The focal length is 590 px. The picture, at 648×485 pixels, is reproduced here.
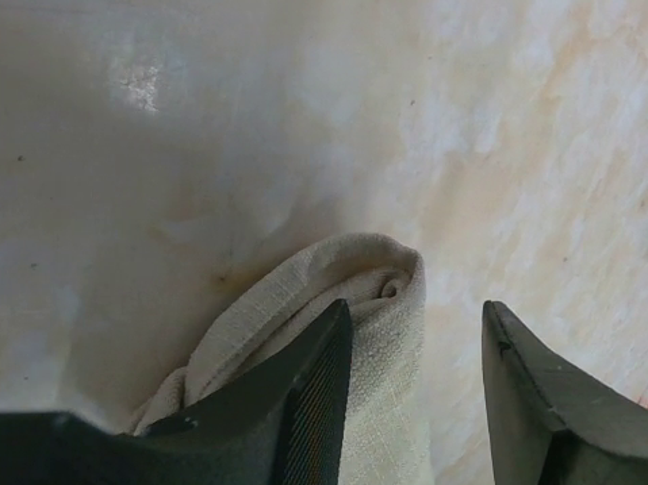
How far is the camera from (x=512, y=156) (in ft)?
0.708

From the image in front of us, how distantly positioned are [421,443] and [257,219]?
10.5cm

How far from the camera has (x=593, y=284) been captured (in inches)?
13.73

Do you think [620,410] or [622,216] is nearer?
[620,410]

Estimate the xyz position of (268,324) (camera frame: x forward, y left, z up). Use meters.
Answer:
(0.149, 0.013, -0.021)

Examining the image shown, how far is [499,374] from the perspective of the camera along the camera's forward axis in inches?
4.13

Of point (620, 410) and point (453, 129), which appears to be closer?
point (620, 410)

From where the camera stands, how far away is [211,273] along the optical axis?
0.476 ft

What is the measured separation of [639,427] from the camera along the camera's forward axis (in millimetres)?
66

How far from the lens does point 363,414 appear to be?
166 millimetres

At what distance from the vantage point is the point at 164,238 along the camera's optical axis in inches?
5.21

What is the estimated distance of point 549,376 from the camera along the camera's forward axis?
0.091m

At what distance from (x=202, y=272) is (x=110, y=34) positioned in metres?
0.056

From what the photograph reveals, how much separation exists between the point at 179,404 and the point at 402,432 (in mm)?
76

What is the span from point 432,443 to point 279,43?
0.216 m

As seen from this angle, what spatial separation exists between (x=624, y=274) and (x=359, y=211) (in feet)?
0.989

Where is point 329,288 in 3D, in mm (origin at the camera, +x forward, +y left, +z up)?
(158, -2, -12)

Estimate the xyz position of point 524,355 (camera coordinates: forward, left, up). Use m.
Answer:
(0.101, -0.036, -0.020)

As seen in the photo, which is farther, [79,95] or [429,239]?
[429,239]

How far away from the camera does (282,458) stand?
2.85 inches

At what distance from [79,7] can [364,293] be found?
0.300ft

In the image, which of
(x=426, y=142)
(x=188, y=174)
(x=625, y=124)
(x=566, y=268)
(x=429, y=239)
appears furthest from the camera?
(x=566, y=268)

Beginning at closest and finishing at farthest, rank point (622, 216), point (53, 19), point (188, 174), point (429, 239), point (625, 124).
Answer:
point (53, 19)
point (188, 174)
point (429, 239)
point (625, 124)
point (622, 216)
